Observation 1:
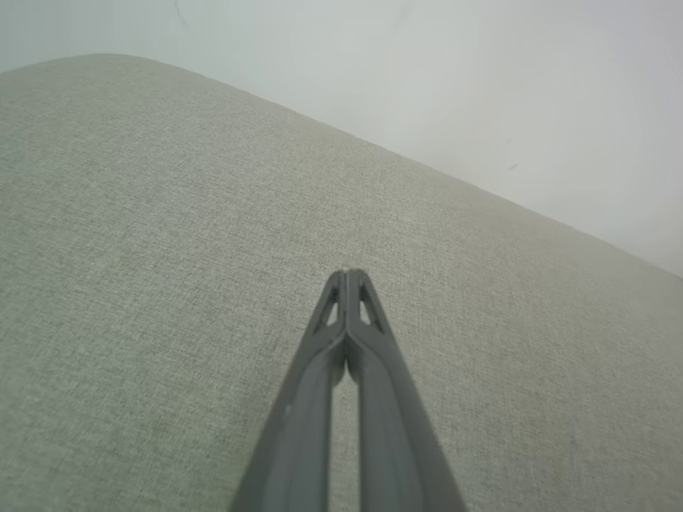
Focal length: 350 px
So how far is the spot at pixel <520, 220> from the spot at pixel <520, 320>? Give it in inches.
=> ~7.8 inches
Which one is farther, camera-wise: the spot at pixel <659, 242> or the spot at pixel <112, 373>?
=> the spot at pixel <659, 242>
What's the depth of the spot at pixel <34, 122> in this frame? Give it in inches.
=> ~9.7 inches
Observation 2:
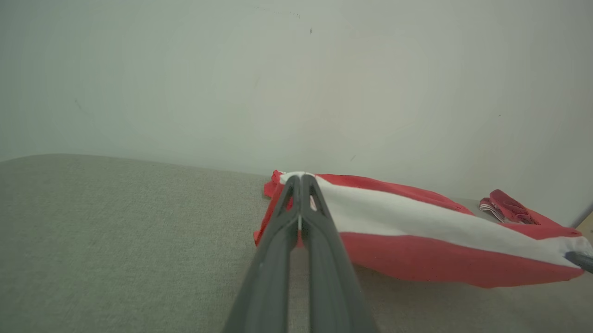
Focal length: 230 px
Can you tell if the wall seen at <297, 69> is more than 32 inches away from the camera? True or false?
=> false
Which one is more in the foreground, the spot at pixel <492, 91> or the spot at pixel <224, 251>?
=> the spot at pixel <224, 251>
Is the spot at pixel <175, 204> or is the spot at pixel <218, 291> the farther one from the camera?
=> the spot at pixel <175, 204>
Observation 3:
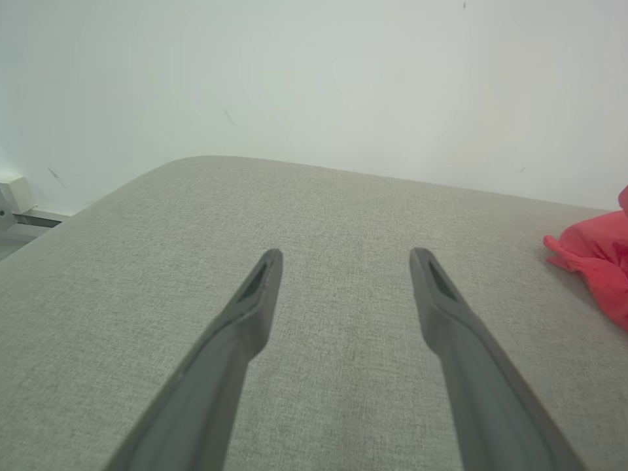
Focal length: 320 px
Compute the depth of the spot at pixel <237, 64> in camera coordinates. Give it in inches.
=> ~24.2 inches
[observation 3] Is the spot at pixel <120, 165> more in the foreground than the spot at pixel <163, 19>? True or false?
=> false
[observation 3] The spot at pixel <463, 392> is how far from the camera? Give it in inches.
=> ~2.6 inches
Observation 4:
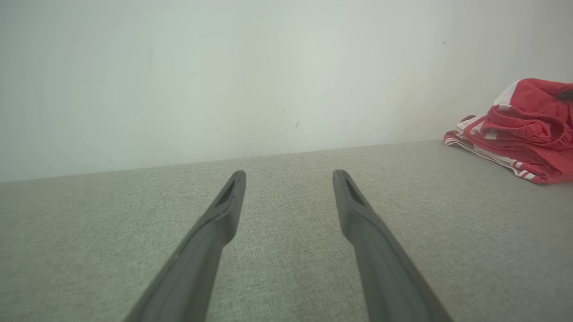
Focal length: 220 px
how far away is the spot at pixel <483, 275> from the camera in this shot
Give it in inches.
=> ~6.1 inches
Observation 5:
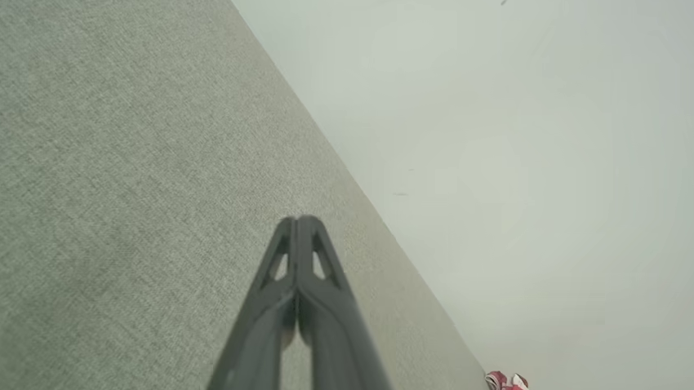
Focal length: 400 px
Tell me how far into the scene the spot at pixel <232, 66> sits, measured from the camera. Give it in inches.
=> ~13.5 inches
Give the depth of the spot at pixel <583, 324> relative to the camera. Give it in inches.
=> ~32.5 inches
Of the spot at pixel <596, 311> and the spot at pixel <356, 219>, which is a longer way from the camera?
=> the spot at pixel <596, 311>
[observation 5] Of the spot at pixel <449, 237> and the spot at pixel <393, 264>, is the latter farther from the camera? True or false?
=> false
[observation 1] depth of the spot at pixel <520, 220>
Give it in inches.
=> ~16.1 inches
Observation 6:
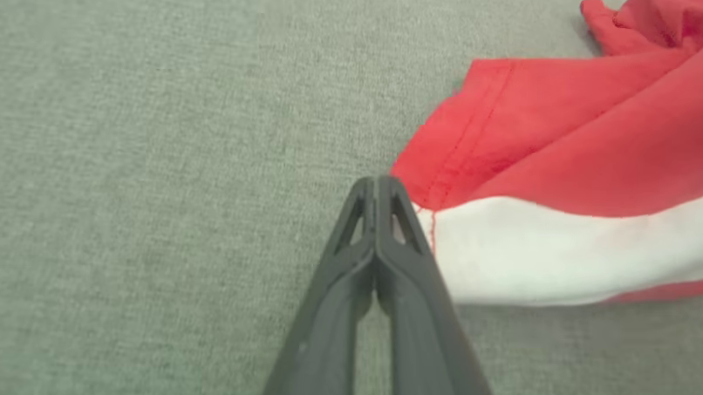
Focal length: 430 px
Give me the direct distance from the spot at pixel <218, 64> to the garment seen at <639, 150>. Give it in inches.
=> ~7.0 inches
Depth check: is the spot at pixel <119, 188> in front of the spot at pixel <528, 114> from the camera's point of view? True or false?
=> true
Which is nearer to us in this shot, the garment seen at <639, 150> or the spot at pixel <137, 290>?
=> the spot at pixel <137, 290>
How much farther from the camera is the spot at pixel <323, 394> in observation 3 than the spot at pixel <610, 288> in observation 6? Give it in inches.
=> 2.0 inches
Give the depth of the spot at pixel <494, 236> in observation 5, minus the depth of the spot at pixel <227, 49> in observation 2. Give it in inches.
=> 12.3 inches
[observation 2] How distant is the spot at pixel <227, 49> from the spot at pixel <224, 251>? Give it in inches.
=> ~15.2 inches
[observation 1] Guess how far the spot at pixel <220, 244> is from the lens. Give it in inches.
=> ~8.3 inches
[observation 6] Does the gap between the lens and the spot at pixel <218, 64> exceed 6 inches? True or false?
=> true
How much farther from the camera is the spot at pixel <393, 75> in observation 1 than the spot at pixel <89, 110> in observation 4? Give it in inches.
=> 7.5 inches
